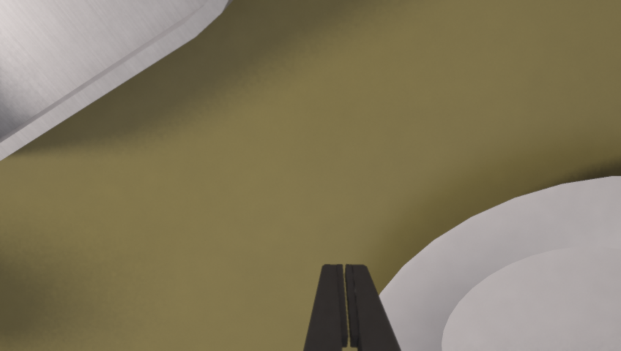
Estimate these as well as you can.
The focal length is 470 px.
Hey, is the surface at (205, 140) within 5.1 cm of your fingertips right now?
no

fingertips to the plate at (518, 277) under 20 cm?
yes

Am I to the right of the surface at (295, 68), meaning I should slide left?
yes

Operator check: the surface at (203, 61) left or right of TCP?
left

